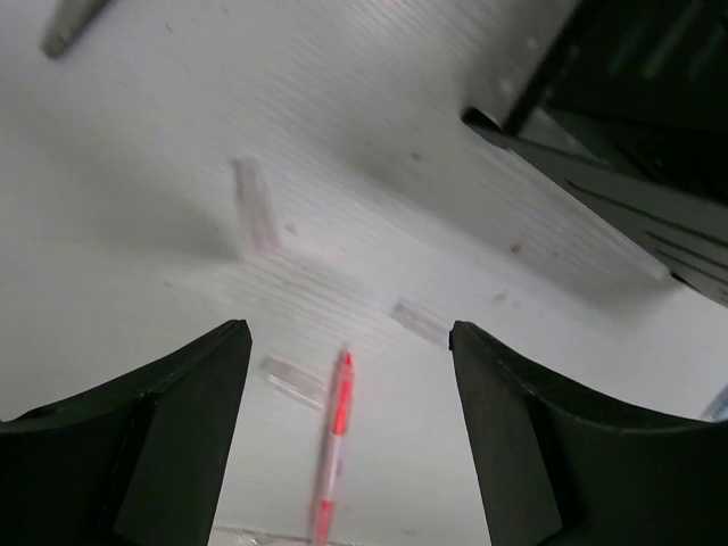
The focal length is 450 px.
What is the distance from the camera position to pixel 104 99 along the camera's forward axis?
0.14 m

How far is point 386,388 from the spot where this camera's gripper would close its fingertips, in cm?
8.6

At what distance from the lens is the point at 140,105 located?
0.455 feet

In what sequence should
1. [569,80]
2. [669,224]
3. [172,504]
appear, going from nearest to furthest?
[172,504] < [669,224] < [569,80]

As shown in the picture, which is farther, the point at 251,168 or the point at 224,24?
the point at 251,168

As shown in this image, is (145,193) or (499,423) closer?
(499,423)

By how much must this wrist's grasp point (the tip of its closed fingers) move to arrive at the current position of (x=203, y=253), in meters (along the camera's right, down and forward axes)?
(-0.055, -0.026, 0.017)

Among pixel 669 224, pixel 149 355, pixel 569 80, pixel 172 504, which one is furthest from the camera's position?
pixel 149 355

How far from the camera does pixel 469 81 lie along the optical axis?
0.17 metres

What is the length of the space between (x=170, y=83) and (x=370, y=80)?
2.59 inches

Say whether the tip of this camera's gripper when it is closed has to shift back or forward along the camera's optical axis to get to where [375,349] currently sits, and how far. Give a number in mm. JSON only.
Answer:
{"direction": "forward", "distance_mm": 62}

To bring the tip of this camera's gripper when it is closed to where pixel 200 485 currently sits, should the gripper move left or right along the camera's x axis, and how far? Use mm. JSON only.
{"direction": "left", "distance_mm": 34}

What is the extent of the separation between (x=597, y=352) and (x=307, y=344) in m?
0.18

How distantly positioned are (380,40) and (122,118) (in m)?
0.09

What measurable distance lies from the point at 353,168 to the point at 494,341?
86 mm

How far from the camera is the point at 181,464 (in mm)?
95

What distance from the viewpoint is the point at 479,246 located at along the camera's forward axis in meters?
0.20

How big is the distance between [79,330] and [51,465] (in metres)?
0.13

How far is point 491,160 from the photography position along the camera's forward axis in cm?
18.4

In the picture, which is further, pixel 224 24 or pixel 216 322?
pixel 216 322

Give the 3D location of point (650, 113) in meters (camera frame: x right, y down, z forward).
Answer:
(0.073, -0.043, 0.113)

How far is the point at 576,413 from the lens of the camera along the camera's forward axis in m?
0.07

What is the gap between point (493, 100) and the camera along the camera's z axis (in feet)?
0.57

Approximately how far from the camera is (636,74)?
0.409ft

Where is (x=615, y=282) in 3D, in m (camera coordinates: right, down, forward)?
(0.135, 0.002, 0.240)

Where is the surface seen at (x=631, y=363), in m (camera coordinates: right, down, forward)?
(0.167, 0.053, 0.278)
